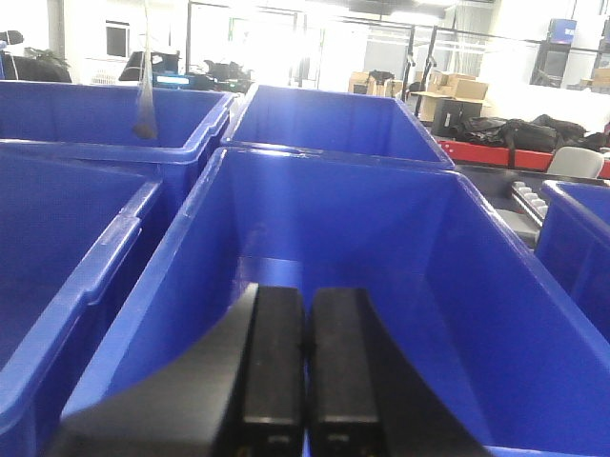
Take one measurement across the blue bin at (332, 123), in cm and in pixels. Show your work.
True size: about 34.0 cm
Edges: (238, 114), (429, 134)
Apparent size = sqrt((429 - 238)^2 + (134 - 114)^2) = 192 px
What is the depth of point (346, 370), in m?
0.083
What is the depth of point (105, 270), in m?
0.366
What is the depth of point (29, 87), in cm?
82.0
